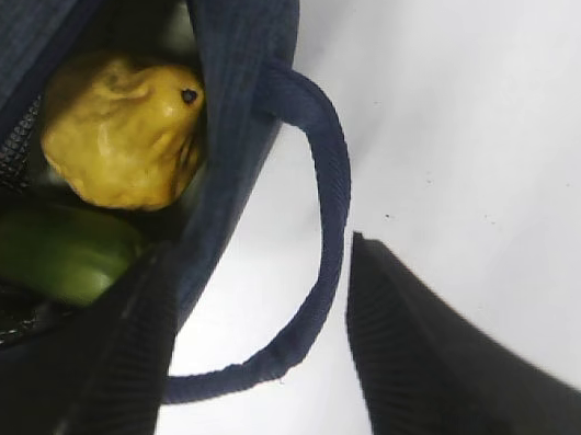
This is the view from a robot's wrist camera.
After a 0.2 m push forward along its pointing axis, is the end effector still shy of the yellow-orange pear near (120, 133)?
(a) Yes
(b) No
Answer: (b) No
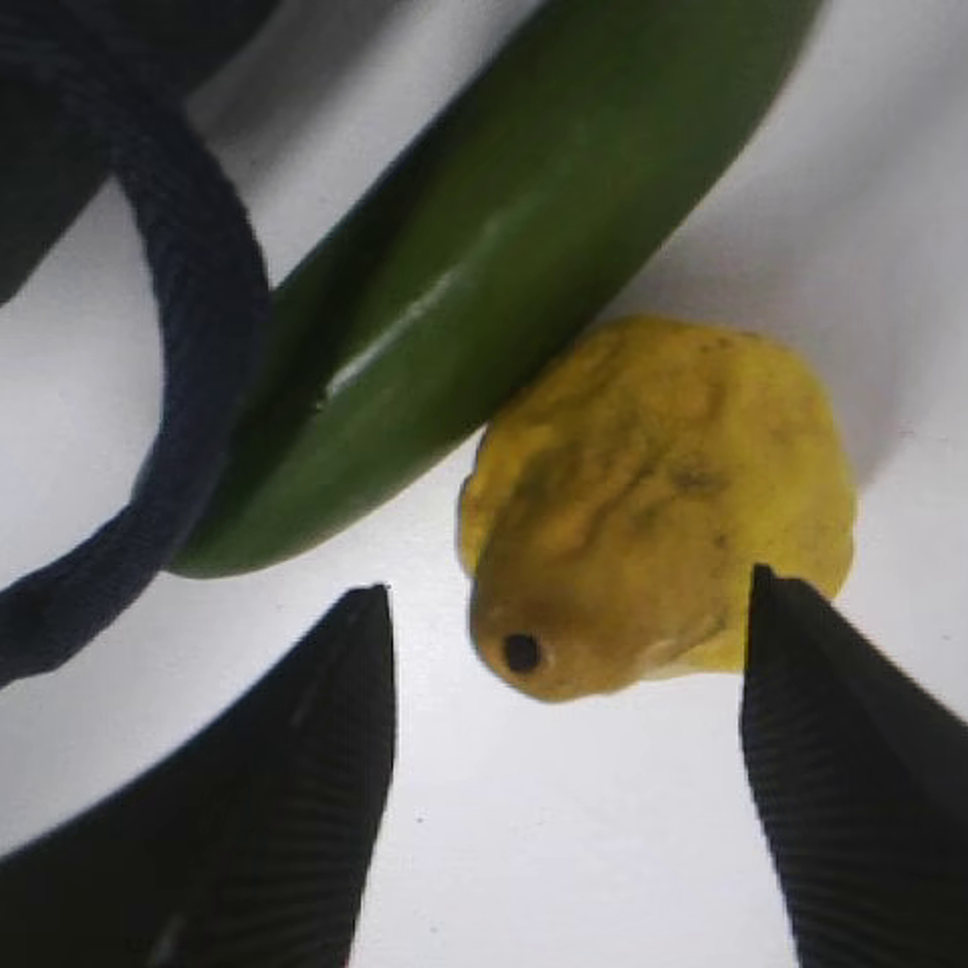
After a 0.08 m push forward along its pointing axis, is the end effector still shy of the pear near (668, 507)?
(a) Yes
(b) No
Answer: (b) No
